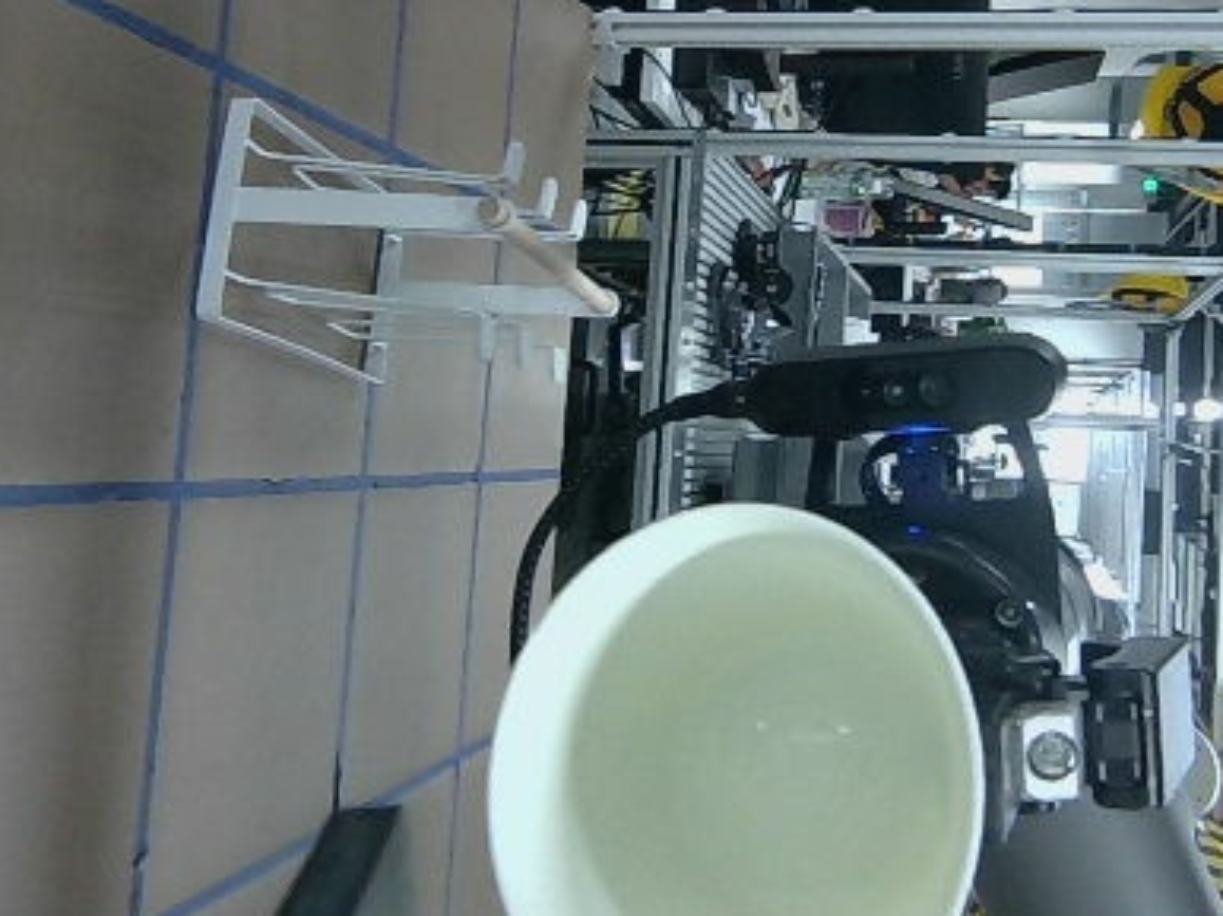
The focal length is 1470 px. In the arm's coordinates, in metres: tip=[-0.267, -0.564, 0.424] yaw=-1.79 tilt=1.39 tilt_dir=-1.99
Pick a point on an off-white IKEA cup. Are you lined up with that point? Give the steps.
Off-white IKEA cup: at (736, 803)
Where the gripper would land if lowered vertically: left of the picture
Error right in the picture ≈ 0.089 m
Error up in the picture ≈ -0.066 m
Picture right, in the arm's axes = (cos(yaw), sin(yaw)) = (cos(-1.79), sin(-1.79)) = (-0.217, -0.976)
Picture up, in the arm's axes = (-sin(yaw), cos(yaw)) = (0.976, -0.217)
Move = error right * picture right + error up * picture up = 0.089 * (-0.217, -0.976) + (-0.066) * (0.976, -0.217) = (-0.084, -0.073) m
Goal = tip + move = (-0.267, -0.564) + (-0.084, -0.073) = (-0.351, -0.637) m
Distance to move = sqrt((-0.084)^2 + (-0.073)^2) = 0.111 m
Lined up (within 0.02 m)? 0.111 >= 0.02, so no
